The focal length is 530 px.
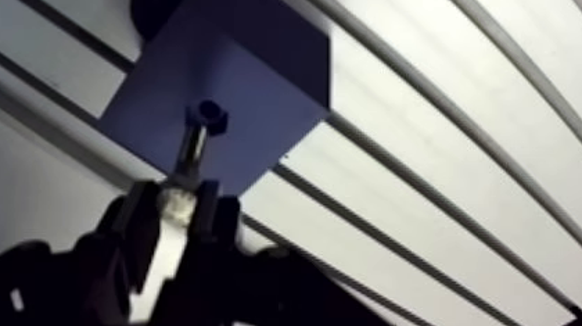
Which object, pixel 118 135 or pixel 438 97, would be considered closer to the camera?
pixel 118 135

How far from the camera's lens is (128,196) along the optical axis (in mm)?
160

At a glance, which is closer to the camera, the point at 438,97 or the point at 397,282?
the point at 438,97

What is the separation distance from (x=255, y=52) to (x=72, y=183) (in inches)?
7.64

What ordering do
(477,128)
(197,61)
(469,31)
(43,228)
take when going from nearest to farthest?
(197,61), (469,31), (477,128), (43,228)

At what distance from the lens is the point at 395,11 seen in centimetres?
25.8

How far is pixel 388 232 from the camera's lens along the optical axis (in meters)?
0.36

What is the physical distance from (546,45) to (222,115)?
17.8cm

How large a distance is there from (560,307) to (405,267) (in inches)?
6.26

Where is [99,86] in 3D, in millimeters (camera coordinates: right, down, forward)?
(-114, -45, 299)

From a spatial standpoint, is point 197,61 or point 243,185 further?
point 243,185

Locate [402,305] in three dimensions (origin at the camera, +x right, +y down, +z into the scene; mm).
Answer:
(89, 114, 408)

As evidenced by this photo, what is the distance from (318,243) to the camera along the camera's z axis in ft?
1.21

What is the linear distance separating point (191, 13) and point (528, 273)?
1.085ft

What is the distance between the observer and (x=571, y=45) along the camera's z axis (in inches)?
10.21

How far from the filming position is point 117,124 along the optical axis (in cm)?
22.5

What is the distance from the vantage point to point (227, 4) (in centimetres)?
21.6

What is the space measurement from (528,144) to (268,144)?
0.565 ft

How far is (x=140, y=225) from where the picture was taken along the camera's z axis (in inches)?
5.85

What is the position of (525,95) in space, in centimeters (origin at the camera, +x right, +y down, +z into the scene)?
(13.5, -3.8, 28.2)

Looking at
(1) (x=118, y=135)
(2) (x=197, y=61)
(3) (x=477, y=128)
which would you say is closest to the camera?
(2) (x=197, y=61)

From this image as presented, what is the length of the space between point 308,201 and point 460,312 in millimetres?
177

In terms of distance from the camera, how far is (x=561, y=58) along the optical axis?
265mm
